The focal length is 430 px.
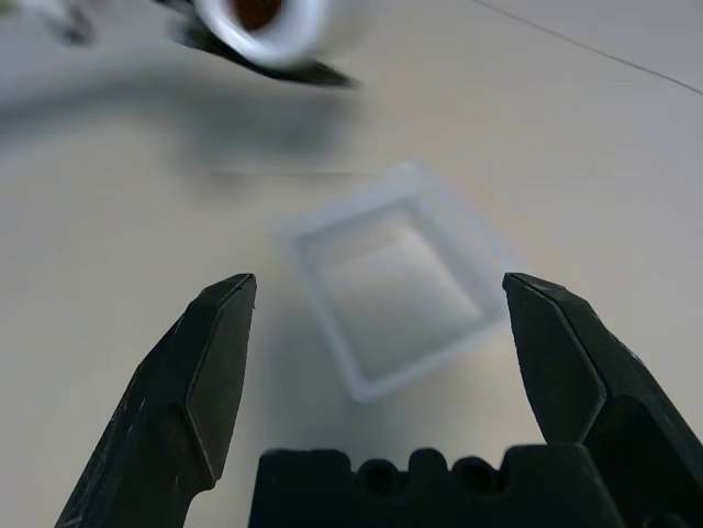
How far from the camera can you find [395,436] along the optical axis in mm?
206

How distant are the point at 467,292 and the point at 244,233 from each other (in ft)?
0.51

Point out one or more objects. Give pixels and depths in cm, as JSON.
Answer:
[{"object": "box", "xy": [395, 292], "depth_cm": 26.0}]

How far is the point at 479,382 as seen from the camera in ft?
0.73

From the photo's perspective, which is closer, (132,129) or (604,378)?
(604,378)

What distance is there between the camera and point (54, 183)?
35.6cm

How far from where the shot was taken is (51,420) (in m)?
0.22

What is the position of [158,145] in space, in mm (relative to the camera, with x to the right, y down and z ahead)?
(-165, -105, 382)

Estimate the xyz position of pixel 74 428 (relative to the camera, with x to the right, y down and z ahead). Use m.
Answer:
(-0.137, 0.083, 0.216)

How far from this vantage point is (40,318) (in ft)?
0.86

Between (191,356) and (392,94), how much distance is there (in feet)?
1.28

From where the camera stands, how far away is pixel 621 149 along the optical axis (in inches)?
13.58

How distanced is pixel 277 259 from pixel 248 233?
34mm

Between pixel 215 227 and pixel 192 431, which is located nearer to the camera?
pixel 192 431

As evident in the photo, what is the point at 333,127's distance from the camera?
1.271 feet

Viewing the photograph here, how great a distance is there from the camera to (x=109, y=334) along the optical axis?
0.830ft

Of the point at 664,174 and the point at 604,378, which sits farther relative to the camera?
the point at 664,174

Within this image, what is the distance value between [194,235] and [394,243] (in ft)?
0.46
